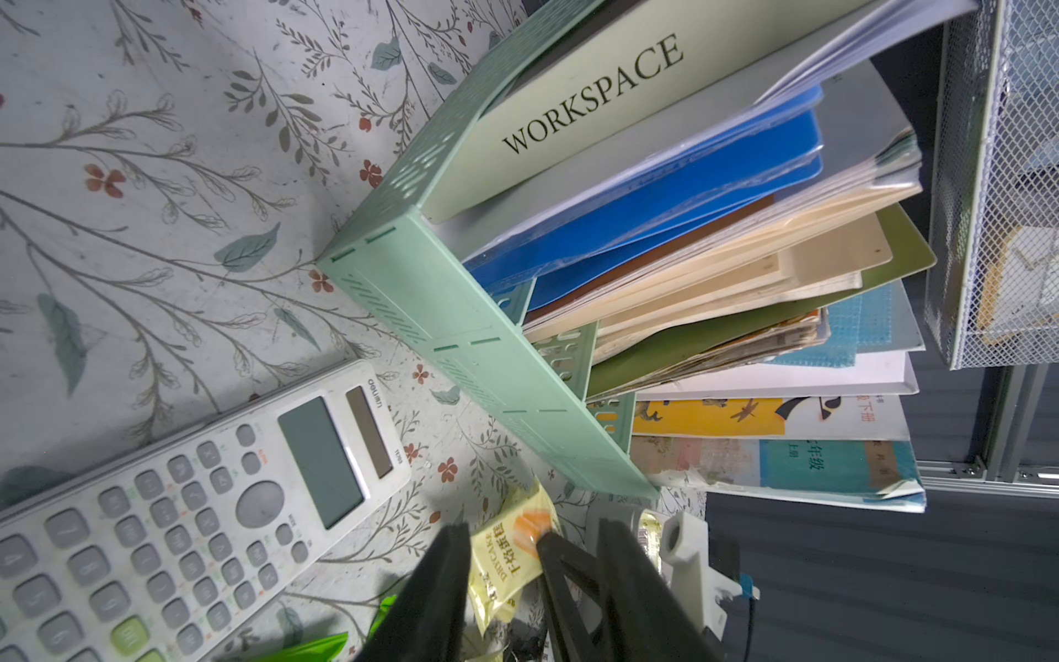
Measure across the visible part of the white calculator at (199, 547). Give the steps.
Actual size ~ 7.7 cm
Opposite edges: (155, 445), (234, 628)
Size in the image = sqrt((234 - 155)**2 + (628 - 445)**2) = 199 px
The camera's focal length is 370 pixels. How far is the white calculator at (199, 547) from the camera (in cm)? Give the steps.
Depth = focal length * actual size / size in the image = 370 * 7.7 / 199 = 14.3 cm
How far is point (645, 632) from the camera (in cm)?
6.1
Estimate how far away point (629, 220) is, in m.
0.169
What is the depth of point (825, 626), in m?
0.624
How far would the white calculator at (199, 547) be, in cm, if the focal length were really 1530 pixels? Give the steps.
Depth = focal length * actual size / size in the image = 1530 * 7.7 / 199 = 59.2 cm
